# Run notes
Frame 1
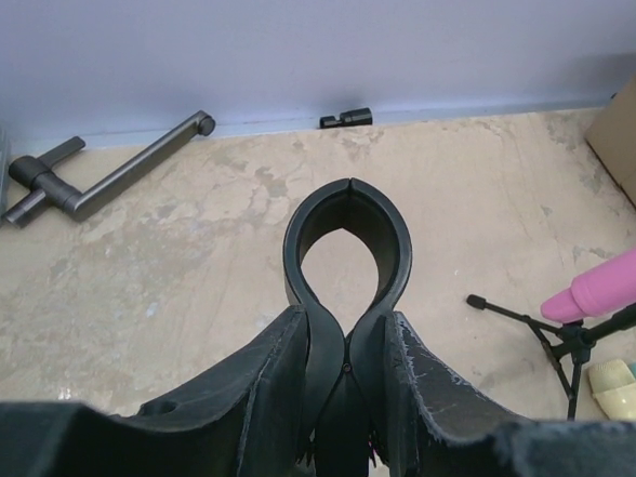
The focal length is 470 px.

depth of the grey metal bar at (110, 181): 50.7 centimeters
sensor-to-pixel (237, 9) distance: 48.7 centimeters
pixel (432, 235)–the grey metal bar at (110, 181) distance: 36.5 centimeters
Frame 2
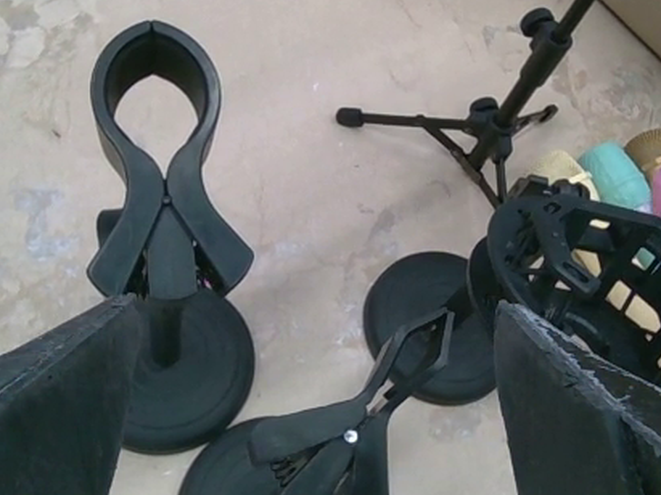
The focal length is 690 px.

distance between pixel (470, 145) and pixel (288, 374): 25.0 centimeters
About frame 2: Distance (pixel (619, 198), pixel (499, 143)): 12.0 centimeters
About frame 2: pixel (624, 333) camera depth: 28.2 centimeters
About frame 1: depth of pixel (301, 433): 13.6 centimeters
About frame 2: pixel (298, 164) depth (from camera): 52.8 centimeters
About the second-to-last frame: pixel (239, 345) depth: 46.7 centimeters
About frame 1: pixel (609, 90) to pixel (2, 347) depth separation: 32.7 centimeters
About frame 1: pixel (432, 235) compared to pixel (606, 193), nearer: pixel (432, 235)
